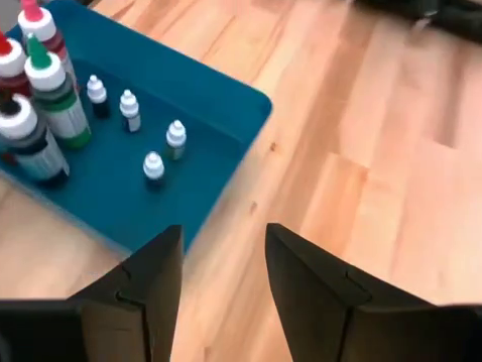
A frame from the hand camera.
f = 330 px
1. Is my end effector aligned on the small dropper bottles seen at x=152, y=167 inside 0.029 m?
no
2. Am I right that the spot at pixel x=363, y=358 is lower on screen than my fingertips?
Yes.
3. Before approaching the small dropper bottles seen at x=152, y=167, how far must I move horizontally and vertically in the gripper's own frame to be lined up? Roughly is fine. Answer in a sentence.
The sideways and vertical offset from the gripper's axis to the small dropper bottles seen at x=152, y=167 is 5 cm to the left and 3 cm down.
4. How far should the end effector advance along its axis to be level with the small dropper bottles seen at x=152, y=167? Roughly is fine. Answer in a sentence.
Projected onto the approach axis, the distance from the fingertips to the small dropper bottles seen at x=152, y=167 comes to 18 cm.
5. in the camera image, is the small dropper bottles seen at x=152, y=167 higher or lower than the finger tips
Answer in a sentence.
The small dropper bottles seen at x=152, y=167 is higher in the camera image.
